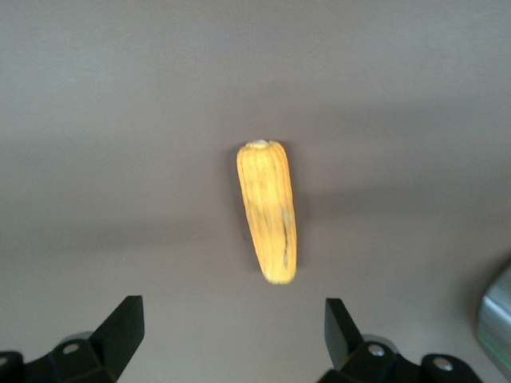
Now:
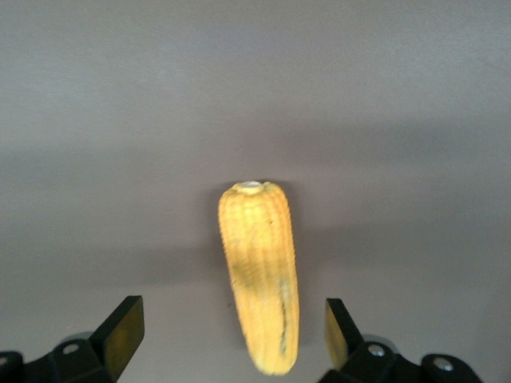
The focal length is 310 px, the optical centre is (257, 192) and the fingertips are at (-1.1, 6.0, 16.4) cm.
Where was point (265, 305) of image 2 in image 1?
[272, 229]
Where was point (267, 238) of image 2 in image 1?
[272, 180]
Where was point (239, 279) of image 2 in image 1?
[252, 210]
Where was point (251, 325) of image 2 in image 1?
[261, 244]
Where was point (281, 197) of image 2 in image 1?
[281, 150]
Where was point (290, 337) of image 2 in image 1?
[290, 253]
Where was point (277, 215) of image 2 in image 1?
[279, 162]
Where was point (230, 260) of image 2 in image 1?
[245, 196]
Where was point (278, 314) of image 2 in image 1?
[281, 235]
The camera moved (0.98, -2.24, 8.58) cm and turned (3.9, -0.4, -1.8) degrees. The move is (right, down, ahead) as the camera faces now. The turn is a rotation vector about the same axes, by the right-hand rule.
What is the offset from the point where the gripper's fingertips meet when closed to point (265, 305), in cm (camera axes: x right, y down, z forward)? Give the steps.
Match in image 1: (272, 229)
Lens distortion: small
Without the rotation = (272, 229) rotated by (-3.9, 0.4, 1.8) degrees = (273, 251)
Parallax in y = 251 - 305 = -54 px
Pixels from centre = 251 - 192 = 59 px
Depth = (focal length * move down - pixels from centre * move ahead) / parallax = (310 * (-2.24) - 59 * 8.58) / (-54) = (-694.4 - 506.22) / (-54) = -1200.62 / (-54) = 22.2 cm
Right of the camera = (x - centre x) * depth / focal length = (265 - 257) * 22.2 / 310 = 0.6 cm
Down from the camera = (y - centre y) * depth / focal length = (305 - 192) * 22.2 / 310 = 8.1 cm
Offset = (right, down, depth) - fingertips = (0.6, 8.1, 22.2) - (-1.1, 6.0, 16.4) = (1.7, 2.1, 5.8) cm
Between the fingers? no
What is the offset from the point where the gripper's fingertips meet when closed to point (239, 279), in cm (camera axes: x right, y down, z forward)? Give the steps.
Match in image 1: (252, 210)
Lens distortion: small
Without the rotation = (252, 210) rotated by (-3.9, 0.4, 1.8) degrees = (253, 231)
Parallax in y = 231 - 279 = -48 px
Pixels from centre = 231 - 192 = 39 px
Depth = (focal length * move down - pixels from centre * move ahead) / parallax = (310 * (-2.24) - 39 * 8.58) / (-48) = (-694.4 - 334.62) / (-48) = -1029.02 / (-48) = 21.4 cm
Right of the camera = (x - centre x) * depth / focal length = (239 - 257) * 21.4 / 310 = -1.2 cm
Down from the camera = (y - centre y) * depth / focal length = (279 - 192) * 21.4 / 310 = 6.0 cm
Offset = (right, down, depth) - fingertips = (-1.2, 6.0, 21.4) - (-1.1, 6.0, 16.4) = (-0.1, 0.0, 5.0) cm
Between the fingers? no
